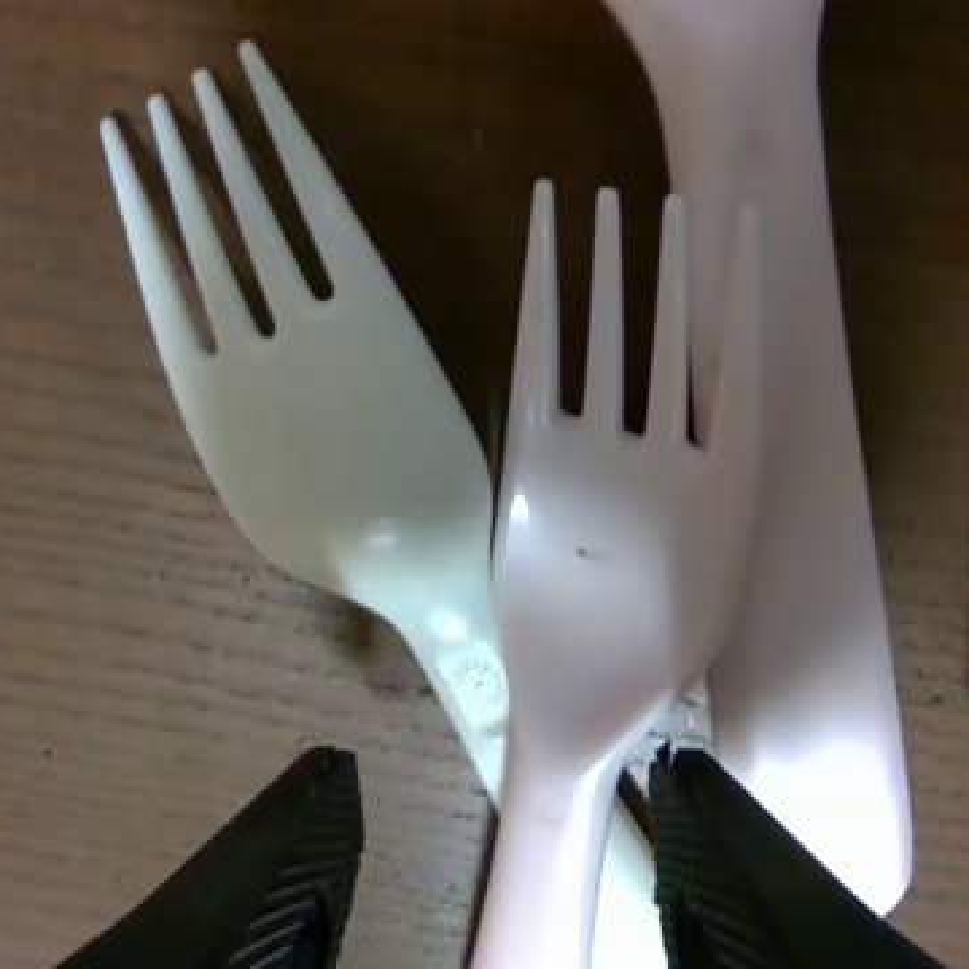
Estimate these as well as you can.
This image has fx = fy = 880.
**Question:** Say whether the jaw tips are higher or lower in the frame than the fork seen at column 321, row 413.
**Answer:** lower

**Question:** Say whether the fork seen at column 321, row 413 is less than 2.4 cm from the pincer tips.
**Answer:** no

